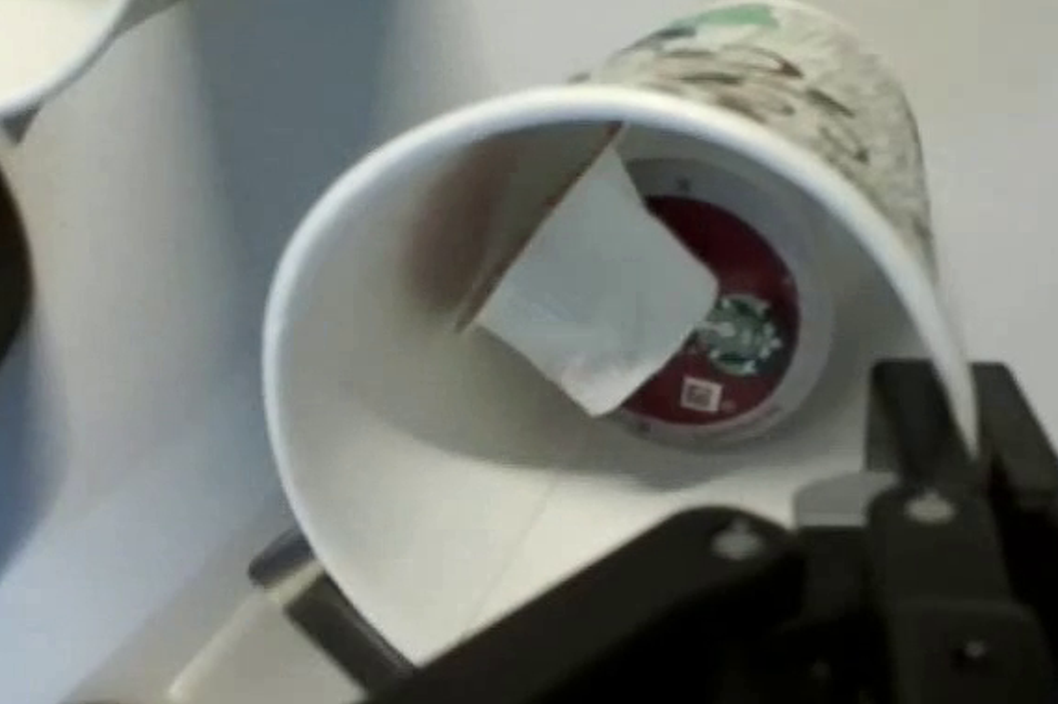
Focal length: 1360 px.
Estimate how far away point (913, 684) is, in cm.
9.5
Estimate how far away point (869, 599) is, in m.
0.120
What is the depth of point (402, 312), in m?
0.204
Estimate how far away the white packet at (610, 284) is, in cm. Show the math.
Physical size ~ 2.9 cm
Edge pixels: (538, 227), (684, 343)
Apparent size = sqrt((684 - 538)**2 + (343 - 227)**2) = 186 px
Depth = focal length * physical size / apparent size = 1360 * 2.9 / 186 = 21.2 cm
